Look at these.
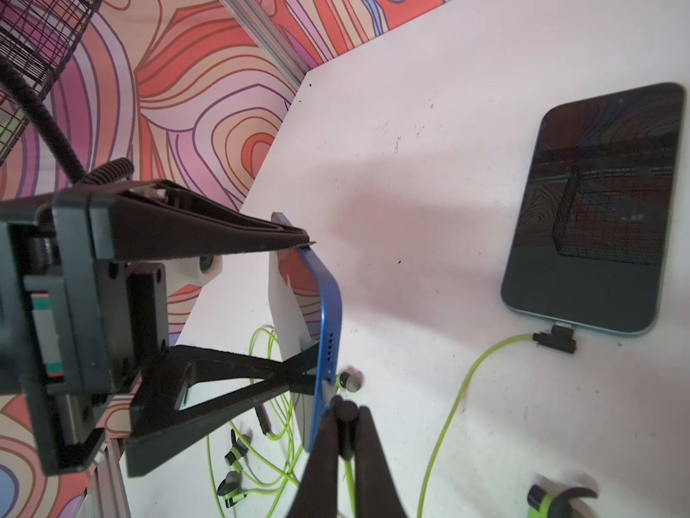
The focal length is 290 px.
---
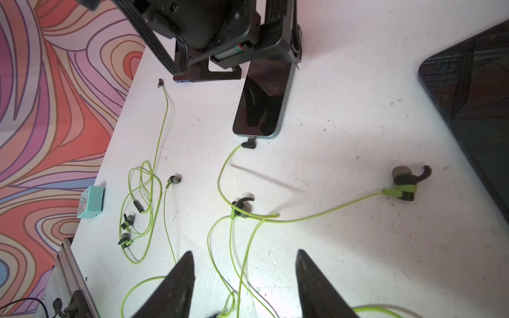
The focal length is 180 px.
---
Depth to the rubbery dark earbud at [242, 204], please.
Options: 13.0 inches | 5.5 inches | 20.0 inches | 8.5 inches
8.5 inches
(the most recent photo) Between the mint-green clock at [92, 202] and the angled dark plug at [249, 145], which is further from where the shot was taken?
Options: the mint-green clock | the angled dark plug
the mint-green clock
